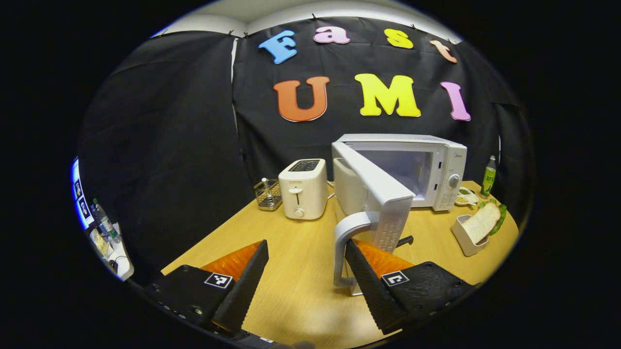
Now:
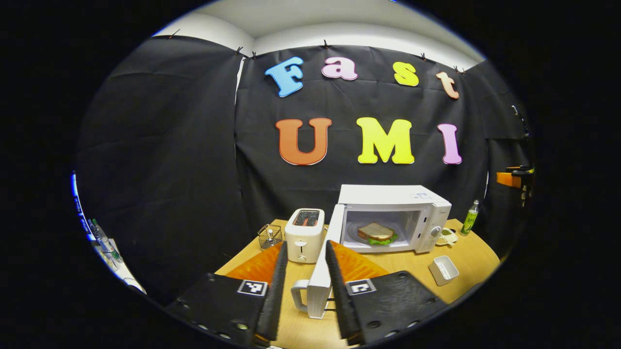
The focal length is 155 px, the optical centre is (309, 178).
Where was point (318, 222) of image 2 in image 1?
[316, 167]
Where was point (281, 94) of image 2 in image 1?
[276, 61]
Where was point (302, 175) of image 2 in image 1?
[303, 132]
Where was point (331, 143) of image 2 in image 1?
[331, 98]
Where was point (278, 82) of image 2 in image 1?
[272, 52]
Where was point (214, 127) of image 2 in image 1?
[213, 97]
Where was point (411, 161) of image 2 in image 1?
[418, 114]
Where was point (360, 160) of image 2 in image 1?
[362, 112]
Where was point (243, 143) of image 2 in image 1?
[243, 108]
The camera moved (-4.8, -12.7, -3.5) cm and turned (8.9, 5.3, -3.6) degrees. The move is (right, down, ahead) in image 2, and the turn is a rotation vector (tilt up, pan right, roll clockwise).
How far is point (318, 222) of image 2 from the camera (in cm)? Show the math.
In image 1: (316, 167)
Lens distortion: too large to triangulate
Depth ≈ 48.1 cm
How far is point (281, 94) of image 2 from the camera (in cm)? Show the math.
In image 1: (276, 61)
Lens distortion: too large to triangulate
Depth ≈ 76.3 cm
